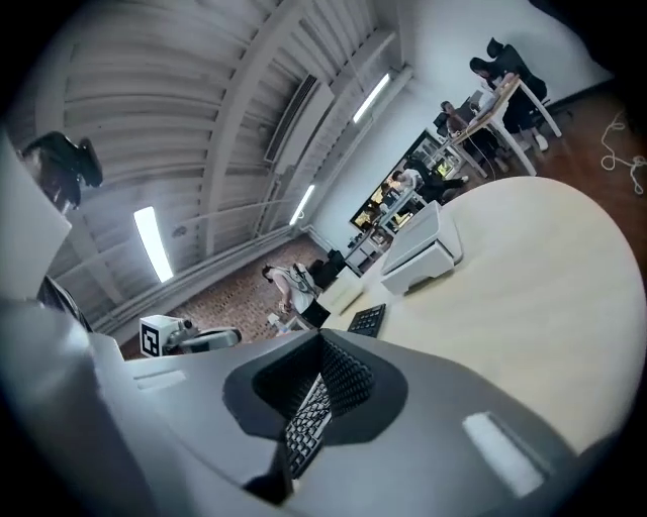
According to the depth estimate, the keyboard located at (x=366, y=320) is 0.39 m from the camera.
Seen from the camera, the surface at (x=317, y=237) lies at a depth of 4.97 m.
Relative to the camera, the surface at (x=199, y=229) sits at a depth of 2.13 m.
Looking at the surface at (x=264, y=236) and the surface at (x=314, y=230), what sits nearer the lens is the surface at (x=264, y=236).
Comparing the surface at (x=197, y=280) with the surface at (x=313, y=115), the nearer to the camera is the surface at (x=313, y=115).
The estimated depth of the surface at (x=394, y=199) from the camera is 2.63 m.
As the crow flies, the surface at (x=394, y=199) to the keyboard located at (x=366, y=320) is 2.83 m.
